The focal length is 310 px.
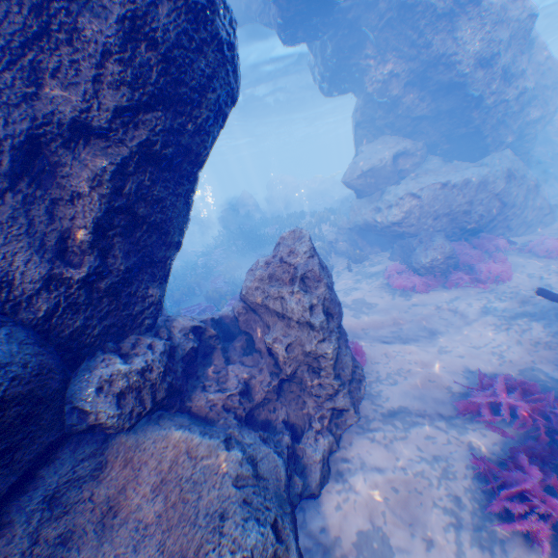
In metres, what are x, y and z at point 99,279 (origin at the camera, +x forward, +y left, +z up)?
(4.26, 2.47, 0.01)

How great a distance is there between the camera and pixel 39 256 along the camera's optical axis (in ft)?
12.6

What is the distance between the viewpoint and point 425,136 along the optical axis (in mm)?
14325

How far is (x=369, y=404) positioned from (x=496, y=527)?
271 cm

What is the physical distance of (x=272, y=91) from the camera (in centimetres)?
2768

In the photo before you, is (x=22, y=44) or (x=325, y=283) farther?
(x=325, y=283)

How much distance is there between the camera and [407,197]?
12.1 metres

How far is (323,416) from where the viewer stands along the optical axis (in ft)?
19.0

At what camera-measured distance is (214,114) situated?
488cm

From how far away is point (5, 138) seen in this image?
11.4ft

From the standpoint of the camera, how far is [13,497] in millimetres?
3344

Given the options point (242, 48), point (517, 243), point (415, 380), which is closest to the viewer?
point (415, 380)

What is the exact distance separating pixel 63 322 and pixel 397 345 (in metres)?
8.00

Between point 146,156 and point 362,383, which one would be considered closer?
point 146,156

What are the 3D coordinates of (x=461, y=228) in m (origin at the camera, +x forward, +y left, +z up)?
(12.72, -7.55, 2.10)

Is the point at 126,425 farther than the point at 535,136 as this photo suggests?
No

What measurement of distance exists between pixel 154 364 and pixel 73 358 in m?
1.04

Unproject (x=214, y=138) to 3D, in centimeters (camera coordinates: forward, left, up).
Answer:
(520, 111, 241)

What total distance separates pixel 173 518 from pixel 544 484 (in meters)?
5.71

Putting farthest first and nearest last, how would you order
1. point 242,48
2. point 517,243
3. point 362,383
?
point 242,48, point 517,243, point 362,383

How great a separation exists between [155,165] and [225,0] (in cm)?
246

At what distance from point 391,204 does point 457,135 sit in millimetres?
4929

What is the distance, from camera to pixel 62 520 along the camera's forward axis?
11.7 feet
